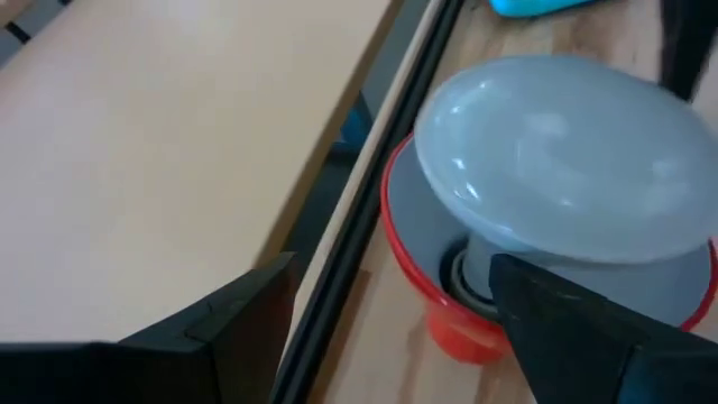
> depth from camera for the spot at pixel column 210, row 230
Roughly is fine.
The depth is 33 cm.
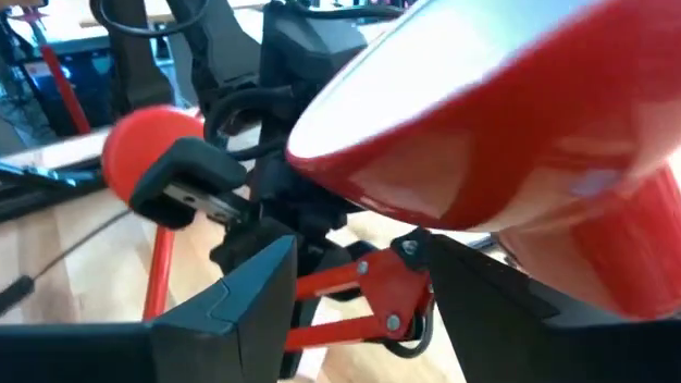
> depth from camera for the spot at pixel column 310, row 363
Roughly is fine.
The depth is 36 cm.
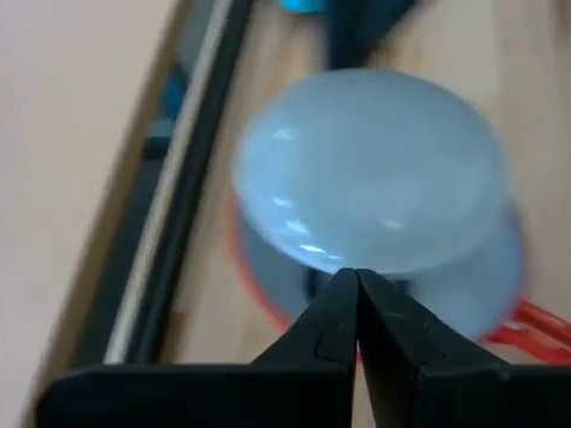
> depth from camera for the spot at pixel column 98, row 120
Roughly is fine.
The depth is 38 cm.
